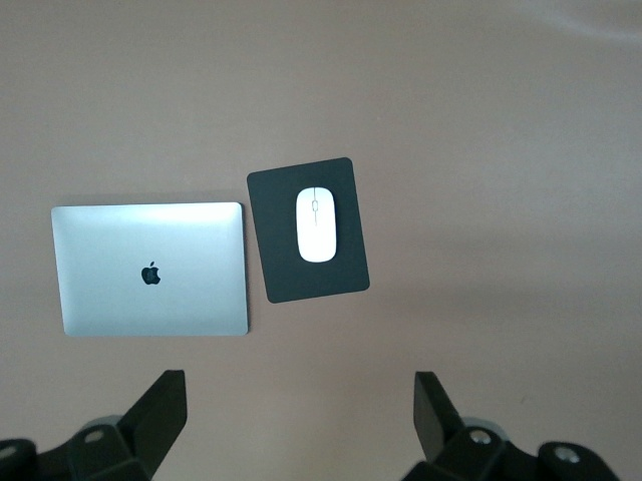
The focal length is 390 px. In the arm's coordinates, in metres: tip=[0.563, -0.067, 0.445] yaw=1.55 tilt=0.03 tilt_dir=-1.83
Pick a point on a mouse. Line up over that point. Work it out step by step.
Mouse: at (315, 200)
Where the gripper would land: (326, 261)
Error right in the image ≈ -0.013 m
Error up in the image ≈ 0.094 m
Image right, in the arm's axes = (cos(yaw), sin(yaw)) = (cos(1.55), sin(1.55)) = (0.021, 1.000)
Image up, in the arm's axes = (-sin(yaw), cos(yaw)) = (-1.000, 0.021)
Move = error right · image right + error up · image up = -0.013 · (0.021, 1.000) + 0.094 · (-1.000, 0.021) = (-0.094, -0.011) m
New position = tip + move = (0.563, -0.067) + (-0.094, -0.011) = (0.469, -0.078) m
Length of the move = √((-0.094)² + (-0.011)²) = 0.095 m
Already lined up (within 0.02 m)? 0.095 ≥ 0.02, so no
